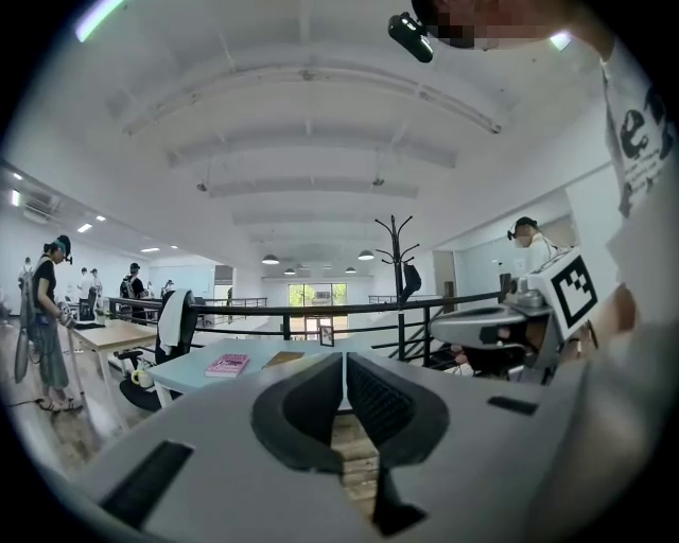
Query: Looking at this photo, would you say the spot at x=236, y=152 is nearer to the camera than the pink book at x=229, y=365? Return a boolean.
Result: false
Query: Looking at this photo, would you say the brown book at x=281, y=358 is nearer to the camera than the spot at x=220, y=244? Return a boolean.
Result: true
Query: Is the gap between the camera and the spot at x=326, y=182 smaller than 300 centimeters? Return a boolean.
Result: false
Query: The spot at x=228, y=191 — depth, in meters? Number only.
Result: 3.324
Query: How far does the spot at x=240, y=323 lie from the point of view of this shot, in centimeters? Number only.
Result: 505.6
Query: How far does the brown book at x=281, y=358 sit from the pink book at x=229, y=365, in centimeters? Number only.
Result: 28.6
